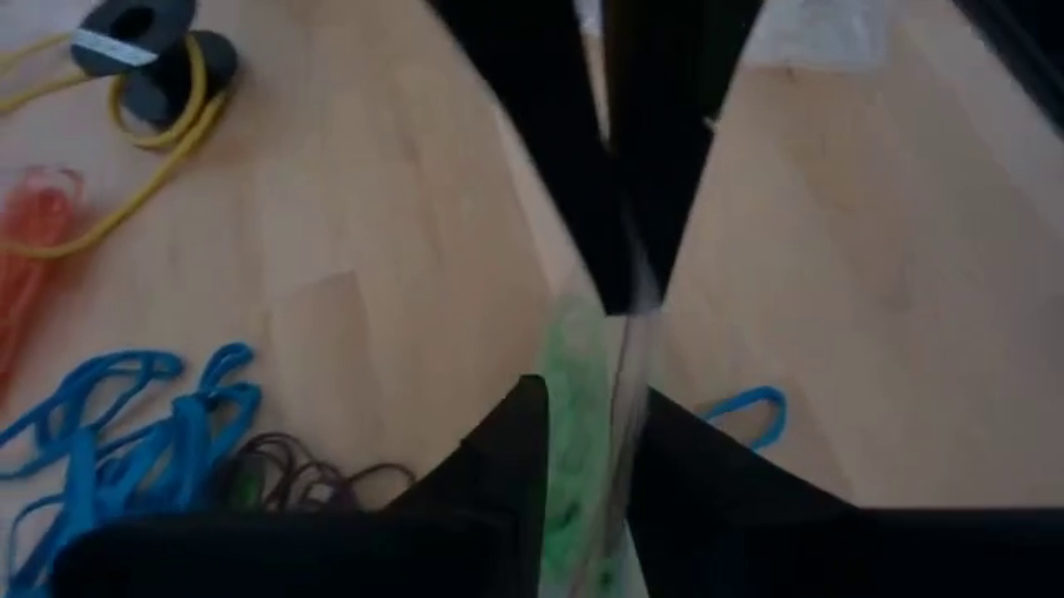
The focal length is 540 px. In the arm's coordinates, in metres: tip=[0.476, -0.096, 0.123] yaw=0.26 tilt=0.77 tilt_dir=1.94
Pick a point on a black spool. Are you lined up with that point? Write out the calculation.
Black spool: pixel (130, 35)
Going straight down, the gripper lands at: (593, 467)
Gap right in the image ≈ -0.225 m
Gap up in the image ≈ 0.207 m
Image right, in the arm's axes = (cos(yaw), sin(yaw)) = (cos(0.26), sin(0.26)) = (0.966, 0.257)
Image up, in the arm's axes = (-sin(yaw), cos(yaw)) = (-0.257, 0.966)
Move = gap right × image right + gap up × image up = -0.225 × (0.966, 0.257) + 0.207 × (-0.257, 0.966) = (-0.271, 0.142) m
New position = tip + move = (0.476, -0.096) + (-0.271, 0.142) = (0.205, 0.046) m
Distance to move = √((-0.271)² + 0.142²) = 0.306 m
Lined up (within 0.02 m)? 0.306 ≥ 0.02, so no
